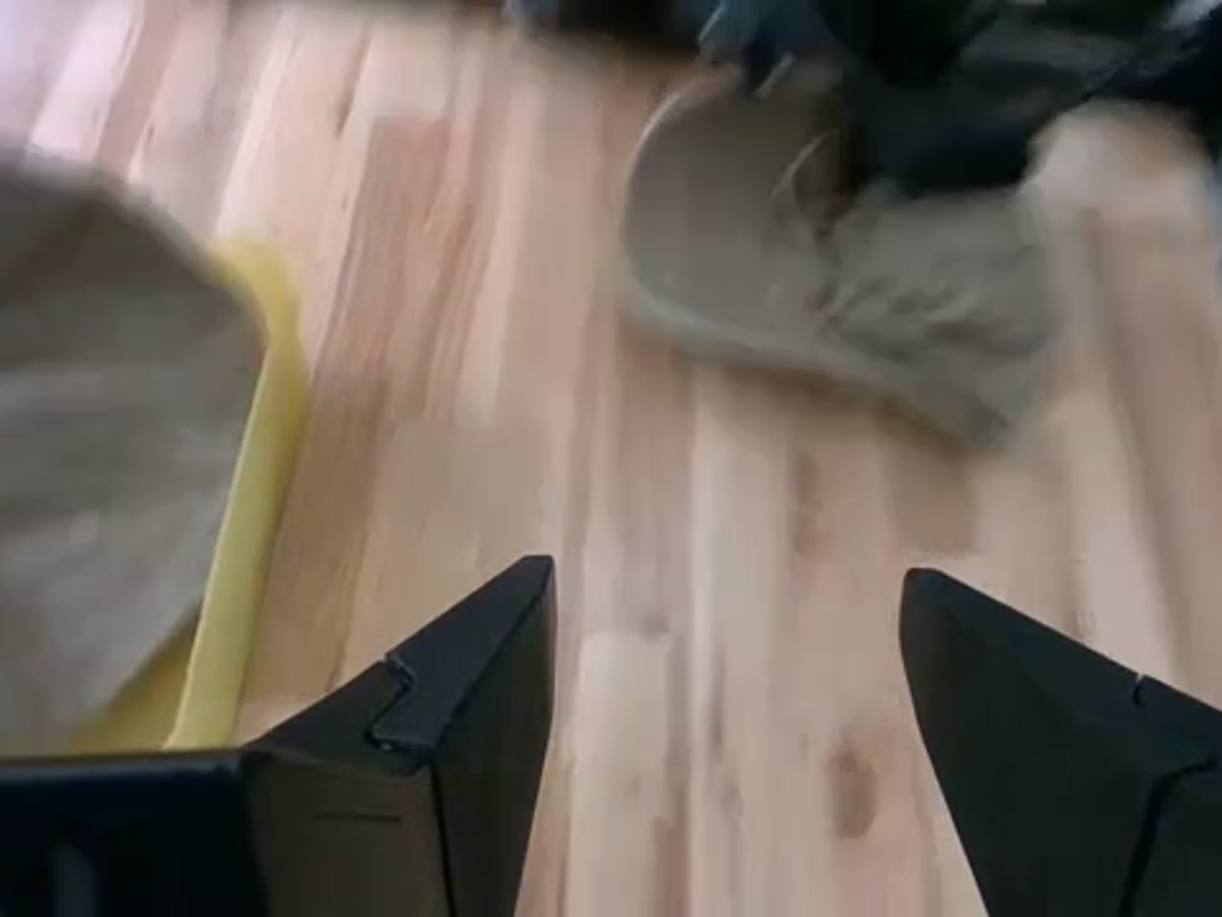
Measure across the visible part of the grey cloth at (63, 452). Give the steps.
Real size: about 18.7 cm
Opposite edges: (63, 169), (63, 737)
Size in pixels = 737 - 169 = 568 px
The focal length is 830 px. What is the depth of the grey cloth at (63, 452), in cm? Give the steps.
Distance from the camera = focal length * real size / size in pixels = 830 * 18.7 / 568 = 27.3 cm
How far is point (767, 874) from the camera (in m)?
0.31
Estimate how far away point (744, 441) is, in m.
0.38
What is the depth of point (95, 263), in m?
0.29
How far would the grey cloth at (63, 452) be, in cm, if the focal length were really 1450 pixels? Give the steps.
Distance from the camera = focal length * real size / size in pixels = 1450 * 18.7 / 568 = 47.7 cm
